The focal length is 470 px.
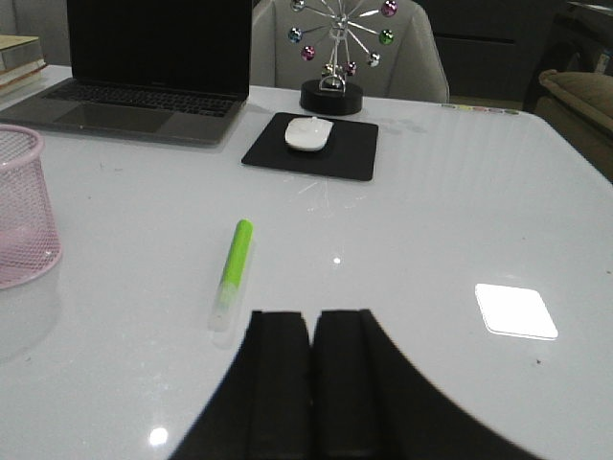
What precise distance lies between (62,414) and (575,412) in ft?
1.027

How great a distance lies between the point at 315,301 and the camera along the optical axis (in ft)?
1.229

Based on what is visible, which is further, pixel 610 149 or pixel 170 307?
pixel 610 149

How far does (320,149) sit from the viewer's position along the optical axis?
0.638 meters

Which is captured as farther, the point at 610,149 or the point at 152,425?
the point at 610,149

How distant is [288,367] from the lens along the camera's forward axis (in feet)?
0.309

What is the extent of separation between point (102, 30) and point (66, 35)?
1.509 ft

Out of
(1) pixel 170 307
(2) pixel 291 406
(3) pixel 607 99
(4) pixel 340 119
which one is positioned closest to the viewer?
(2) pixel 291 406

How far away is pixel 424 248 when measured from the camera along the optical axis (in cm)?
45.1

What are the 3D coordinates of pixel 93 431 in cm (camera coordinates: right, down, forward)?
(-11.8, 12.0, 26.8)

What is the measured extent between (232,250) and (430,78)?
661 millimetres

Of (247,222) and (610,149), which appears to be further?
(610,149)

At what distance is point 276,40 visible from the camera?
3.287ft

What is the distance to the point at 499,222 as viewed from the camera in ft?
1.657

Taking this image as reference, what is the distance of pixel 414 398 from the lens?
0.083 meters

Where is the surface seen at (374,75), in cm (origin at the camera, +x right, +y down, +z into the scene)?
(14.9, -30.3, 99.7)

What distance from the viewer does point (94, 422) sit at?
273mm

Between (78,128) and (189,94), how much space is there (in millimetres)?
201

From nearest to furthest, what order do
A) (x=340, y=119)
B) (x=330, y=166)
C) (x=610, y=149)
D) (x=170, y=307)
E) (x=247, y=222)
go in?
(x=170, y=307) → (x=247, y=222) → (x=330, y=166) → (x=340, y=119) → (x=610, y=149)

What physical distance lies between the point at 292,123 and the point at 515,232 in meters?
0.321

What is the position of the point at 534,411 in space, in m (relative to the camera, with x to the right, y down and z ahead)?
(0.146, 0.122, 0.301)

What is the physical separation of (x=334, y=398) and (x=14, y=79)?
83.5 centimetres

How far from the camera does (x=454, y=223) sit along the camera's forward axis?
19.53 inches
